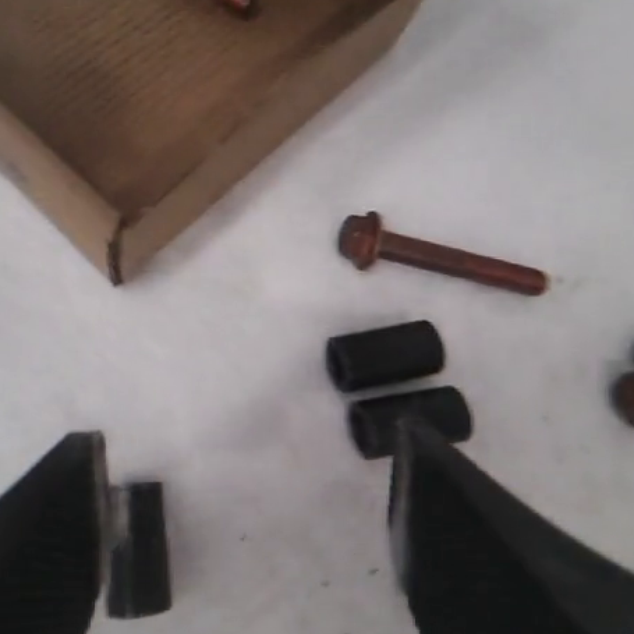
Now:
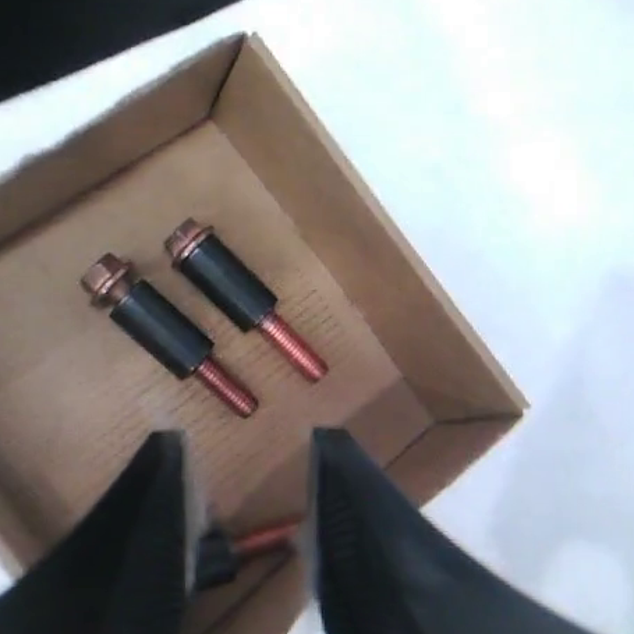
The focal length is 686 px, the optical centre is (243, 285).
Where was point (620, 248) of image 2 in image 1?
out of view
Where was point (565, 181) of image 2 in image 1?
out of view
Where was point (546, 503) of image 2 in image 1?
[554, 132]
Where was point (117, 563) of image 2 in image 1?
on the gripper
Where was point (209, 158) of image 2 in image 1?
out of view
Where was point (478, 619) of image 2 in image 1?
on the gripper
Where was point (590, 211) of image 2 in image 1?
out of view
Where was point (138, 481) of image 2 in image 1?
on the gripper
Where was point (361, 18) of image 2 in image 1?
out of view
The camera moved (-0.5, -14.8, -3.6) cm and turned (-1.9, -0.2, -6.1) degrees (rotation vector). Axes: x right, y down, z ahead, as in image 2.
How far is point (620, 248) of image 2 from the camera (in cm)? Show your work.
Same point in image 1: out of view, so can't triangulate
Depth: about 33.3 cm
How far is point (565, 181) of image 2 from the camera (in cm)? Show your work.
Same point in image 1: out of view, so can't triangulate
Depth: about 33.5 cm
